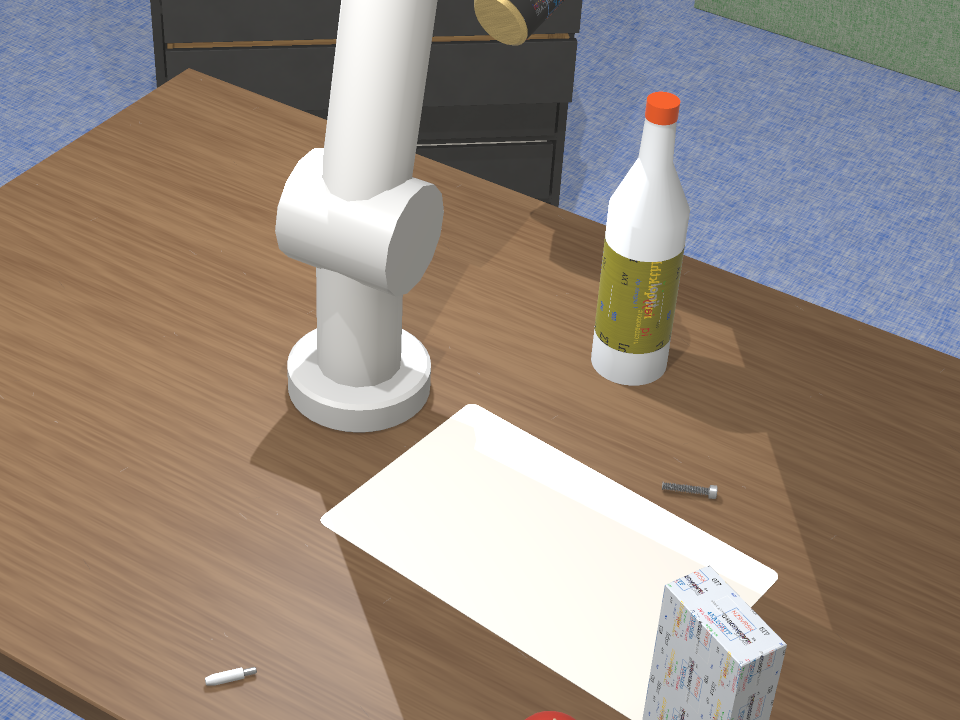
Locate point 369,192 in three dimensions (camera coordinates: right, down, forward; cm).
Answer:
(-9.6, -14.6, 150.7)

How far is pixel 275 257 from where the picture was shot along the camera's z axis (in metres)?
1.848

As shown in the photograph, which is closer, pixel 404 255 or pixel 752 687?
pixel 752 687

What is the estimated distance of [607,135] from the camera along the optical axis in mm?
3836

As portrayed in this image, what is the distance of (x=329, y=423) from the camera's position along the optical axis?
5.349 ft

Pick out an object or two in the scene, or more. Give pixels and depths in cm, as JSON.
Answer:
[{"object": "plug", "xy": [229, 676], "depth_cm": 138.9}, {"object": "bolt", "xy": [692, 489], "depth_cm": 158.6}]

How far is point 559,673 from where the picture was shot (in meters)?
1.418

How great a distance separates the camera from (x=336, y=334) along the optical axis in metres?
1.600

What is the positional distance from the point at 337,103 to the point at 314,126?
57.7cm

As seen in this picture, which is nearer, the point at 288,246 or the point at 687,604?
the point at 687,604

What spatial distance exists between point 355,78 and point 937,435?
663 millimetres

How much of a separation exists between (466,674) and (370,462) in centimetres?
26.7

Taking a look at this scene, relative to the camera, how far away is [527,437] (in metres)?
1.642

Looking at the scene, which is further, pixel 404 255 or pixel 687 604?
pixel 404 255

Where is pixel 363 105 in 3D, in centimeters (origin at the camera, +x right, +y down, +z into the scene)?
(-9.9, -21.6, 147.2)

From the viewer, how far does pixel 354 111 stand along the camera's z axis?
1477 millimetres

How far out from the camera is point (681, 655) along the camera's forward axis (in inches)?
49.77

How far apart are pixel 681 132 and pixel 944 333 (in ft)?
2.714
